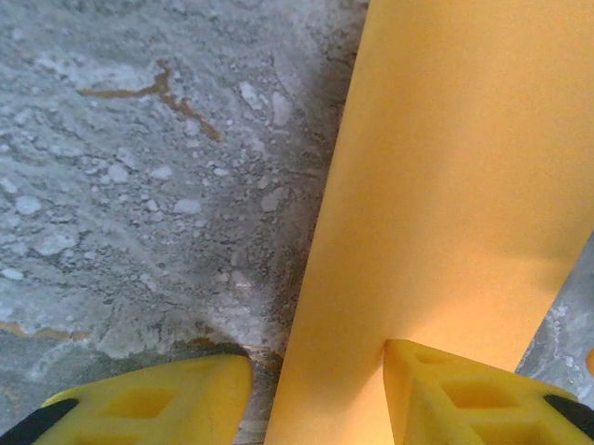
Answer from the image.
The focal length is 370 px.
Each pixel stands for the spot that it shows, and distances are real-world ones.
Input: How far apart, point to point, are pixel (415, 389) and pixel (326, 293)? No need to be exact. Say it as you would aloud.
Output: One inch.
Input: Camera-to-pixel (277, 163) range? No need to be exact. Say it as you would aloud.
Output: Three inches.
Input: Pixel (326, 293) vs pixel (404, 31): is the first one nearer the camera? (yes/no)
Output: No.
